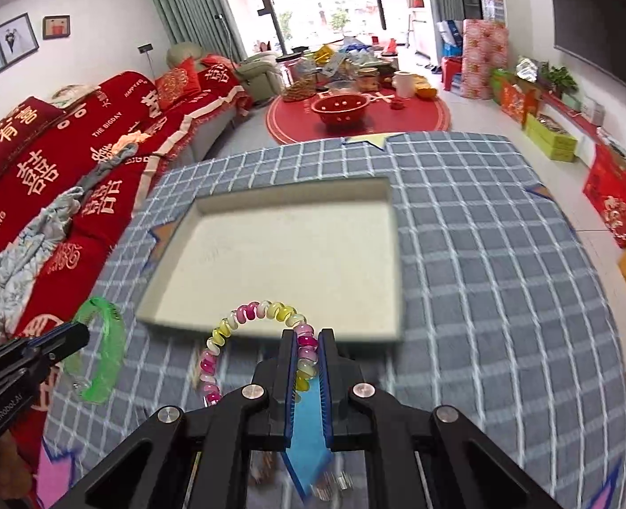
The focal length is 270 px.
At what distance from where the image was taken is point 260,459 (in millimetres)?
179

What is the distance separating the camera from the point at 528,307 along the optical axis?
210 millimetres

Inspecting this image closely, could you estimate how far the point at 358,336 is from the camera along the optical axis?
0.663 feet

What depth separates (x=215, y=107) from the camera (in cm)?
159.7

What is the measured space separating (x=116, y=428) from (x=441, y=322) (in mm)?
370

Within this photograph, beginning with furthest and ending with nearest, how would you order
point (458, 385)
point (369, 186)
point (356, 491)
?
point (369, 186), point (458, 385), point (356, 491)

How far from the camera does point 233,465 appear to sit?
0.043m

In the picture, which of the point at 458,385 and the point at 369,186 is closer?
the point at 458,385

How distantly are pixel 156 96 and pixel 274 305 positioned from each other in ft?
7.893

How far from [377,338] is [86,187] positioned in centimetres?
142.4

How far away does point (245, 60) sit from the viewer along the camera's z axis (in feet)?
7.913

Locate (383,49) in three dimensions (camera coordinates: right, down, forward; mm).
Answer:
(409, -1179, 1212)

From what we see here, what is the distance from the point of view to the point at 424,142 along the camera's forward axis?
42.6 centimetres

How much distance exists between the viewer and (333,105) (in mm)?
808

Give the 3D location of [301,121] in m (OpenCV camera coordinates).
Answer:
(-0.037, -0.459, 0.871)

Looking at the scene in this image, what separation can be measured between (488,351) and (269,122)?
99.3cm

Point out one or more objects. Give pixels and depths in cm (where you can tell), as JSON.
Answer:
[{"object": "empty tray", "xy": [179, 251], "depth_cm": 35.4}, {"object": "beaded bracelet", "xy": [253, 310]}]

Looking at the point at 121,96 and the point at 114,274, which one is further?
the point at 121,96
